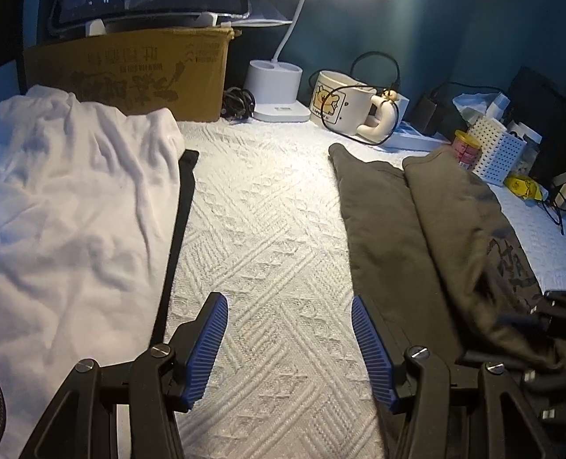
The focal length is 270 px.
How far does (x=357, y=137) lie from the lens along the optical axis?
404mm

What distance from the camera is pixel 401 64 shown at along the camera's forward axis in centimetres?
35.6

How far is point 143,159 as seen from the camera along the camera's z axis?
0.698ft

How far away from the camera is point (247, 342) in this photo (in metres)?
0.155

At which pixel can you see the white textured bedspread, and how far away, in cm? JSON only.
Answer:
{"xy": [266, 248], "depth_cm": 21.0}

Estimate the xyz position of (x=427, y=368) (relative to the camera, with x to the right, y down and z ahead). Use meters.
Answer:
(0.043, 0.042, 0.066)

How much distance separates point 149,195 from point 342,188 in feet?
0.594

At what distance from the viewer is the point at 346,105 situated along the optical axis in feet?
1.203

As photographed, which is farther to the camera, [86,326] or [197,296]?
[197,296]

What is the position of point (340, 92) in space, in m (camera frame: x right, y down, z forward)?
(0.083, -0.200, 0.355)

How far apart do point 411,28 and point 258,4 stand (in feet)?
0.763

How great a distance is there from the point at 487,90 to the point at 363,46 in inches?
9.97

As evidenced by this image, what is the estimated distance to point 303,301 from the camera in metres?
0.184

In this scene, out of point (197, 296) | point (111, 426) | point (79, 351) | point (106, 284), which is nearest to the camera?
point (111, 426)

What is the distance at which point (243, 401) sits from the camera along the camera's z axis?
0.129 meters

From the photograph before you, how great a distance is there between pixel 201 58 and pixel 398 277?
0.307 m

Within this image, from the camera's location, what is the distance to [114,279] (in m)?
0.141

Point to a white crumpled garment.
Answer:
[54,221]

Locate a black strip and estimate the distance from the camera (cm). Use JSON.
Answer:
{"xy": [178, 221], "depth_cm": 20.6}

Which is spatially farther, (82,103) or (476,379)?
(82,103)
